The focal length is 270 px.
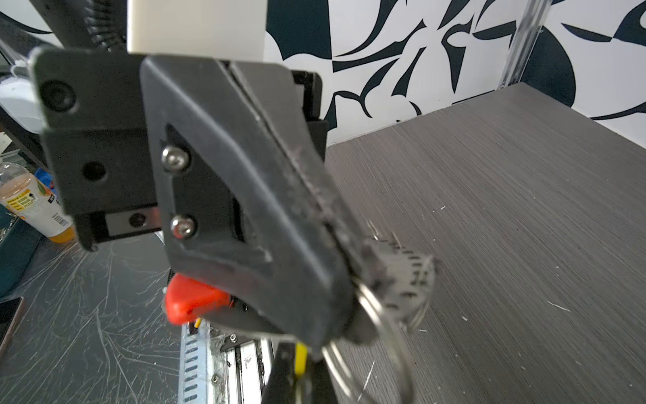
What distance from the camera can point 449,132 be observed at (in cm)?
61.6

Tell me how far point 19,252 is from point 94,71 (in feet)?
2.248

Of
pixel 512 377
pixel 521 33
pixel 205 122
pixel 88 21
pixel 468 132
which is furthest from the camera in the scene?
pixel 521 33

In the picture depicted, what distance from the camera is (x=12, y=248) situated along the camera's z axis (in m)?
0.466

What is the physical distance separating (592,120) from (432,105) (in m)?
0.304

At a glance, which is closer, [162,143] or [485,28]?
[162,143]

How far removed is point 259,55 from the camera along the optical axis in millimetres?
103

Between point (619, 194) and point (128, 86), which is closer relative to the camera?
point (128, 86)

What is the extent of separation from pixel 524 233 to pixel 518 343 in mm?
162

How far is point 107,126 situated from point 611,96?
2.705 ft

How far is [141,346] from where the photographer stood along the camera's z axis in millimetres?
389

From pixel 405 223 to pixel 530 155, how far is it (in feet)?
0.940

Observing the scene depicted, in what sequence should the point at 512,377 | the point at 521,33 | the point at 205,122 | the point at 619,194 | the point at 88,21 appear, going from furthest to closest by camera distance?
the point at 521,33 → the point at 619,194 → the point at 512,377 → the point at 88,21 → the point at 205,122

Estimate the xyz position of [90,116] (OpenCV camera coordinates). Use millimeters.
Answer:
(-67, -23, 71)

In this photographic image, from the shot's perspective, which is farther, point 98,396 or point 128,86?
point 98,396

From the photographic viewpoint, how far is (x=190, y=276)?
0.084m

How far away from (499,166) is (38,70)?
0.626 m

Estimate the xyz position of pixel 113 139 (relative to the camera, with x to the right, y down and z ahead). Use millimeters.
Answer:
(-67, -19, 80)

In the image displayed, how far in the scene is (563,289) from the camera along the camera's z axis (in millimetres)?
396

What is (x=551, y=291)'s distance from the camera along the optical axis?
1.297 ft

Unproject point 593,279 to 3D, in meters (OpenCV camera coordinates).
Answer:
(0.357, 0.095, 0.401)

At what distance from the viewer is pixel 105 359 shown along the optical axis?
381 millimetres

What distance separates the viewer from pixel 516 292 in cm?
39.8
